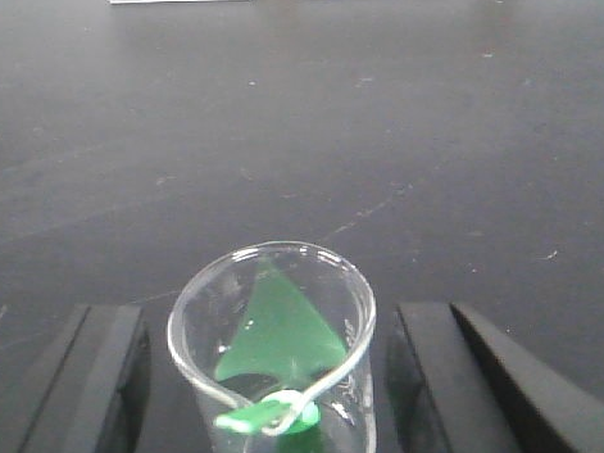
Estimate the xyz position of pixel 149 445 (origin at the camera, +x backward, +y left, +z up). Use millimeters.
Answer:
(-191, 45, -65)

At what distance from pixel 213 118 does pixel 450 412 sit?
277 mm

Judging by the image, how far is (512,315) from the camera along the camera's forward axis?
223 mm

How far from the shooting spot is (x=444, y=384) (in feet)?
0.328

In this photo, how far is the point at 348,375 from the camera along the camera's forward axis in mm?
141

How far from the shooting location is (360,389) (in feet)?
0.518

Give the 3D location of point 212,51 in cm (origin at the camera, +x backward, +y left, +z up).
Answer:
(-41.7, 6.0, 11.8)

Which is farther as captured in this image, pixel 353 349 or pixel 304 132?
pixel 304 132

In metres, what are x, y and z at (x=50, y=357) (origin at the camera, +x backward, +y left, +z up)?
(-0.093, 0.037, -0.019)

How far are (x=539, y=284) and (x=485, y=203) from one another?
0.159 feet

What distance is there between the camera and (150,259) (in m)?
0.263

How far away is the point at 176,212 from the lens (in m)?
0.286

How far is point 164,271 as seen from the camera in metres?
0.256

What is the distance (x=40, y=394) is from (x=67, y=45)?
1.401ft

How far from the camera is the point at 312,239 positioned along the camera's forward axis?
0.262 meters

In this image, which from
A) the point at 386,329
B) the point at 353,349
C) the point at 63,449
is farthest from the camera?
the point at 386,329

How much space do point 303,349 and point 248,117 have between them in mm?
201

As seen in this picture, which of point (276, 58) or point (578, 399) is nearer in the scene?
point (578, 399)

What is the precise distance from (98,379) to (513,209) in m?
0.214

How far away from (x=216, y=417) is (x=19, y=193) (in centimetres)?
21.6

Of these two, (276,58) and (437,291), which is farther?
(276,58)

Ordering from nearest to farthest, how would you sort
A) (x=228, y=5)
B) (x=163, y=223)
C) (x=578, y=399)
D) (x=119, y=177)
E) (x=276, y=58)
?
(x=578, y=399) < (x=163, y=223) < (x=119, y=177) < (x=276, y=58) < (x=228, y=5)

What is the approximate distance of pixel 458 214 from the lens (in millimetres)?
266
